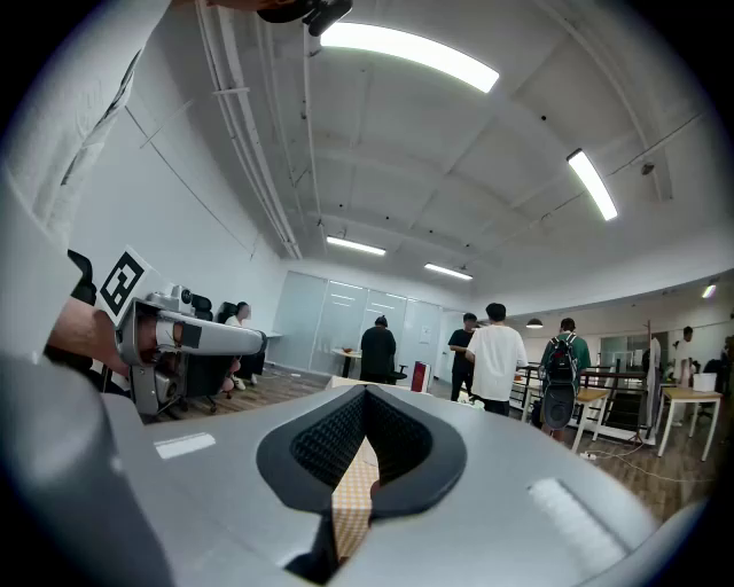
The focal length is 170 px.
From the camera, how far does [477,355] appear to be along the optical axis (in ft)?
4.702

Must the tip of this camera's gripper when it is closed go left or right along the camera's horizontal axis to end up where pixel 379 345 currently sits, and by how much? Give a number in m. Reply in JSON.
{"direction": "right", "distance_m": 0.195}

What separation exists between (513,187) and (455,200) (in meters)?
1.001

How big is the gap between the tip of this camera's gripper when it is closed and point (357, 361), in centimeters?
402.2

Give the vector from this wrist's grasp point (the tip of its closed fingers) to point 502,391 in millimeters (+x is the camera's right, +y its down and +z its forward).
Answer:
(1221, 801, 1091)

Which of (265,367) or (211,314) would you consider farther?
(265,367)

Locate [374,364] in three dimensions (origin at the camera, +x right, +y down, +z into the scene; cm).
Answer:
(11.3, 108.2, 265.1)

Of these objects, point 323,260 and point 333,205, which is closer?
point 333,205

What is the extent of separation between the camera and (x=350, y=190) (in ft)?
9.763

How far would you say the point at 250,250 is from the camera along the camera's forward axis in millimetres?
2684

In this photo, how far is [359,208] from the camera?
11.204 feet

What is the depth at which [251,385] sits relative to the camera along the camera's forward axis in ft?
7.014

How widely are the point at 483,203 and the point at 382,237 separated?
2.328 m

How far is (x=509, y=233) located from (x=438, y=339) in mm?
3118

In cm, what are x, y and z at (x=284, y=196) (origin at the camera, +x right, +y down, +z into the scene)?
(-169.8, -206.0, 308.2)

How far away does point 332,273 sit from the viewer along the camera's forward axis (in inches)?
168.35

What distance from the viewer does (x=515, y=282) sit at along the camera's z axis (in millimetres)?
3322

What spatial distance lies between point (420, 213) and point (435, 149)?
137.1 centimetres

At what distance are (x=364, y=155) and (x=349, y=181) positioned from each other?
685 mm

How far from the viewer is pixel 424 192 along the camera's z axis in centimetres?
268.3

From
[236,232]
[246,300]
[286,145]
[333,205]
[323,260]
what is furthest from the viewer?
[323,260]

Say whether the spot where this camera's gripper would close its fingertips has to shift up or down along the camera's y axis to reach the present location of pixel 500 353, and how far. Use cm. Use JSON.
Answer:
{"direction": "down", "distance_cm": 46.2}

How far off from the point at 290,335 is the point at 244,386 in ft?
6.327

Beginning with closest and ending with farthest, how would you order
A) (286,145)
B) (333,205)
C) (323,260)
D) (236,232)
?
1. (286,145)
2. (236,232)
3. (333,205)
4. (323,260)

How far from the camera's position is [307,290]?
409.5 centimetres

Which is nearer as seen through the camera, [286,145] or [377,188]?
[286,145]

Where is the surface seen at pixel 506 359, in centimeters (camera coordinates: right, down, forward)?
(124.2, 56.5, 125.1)
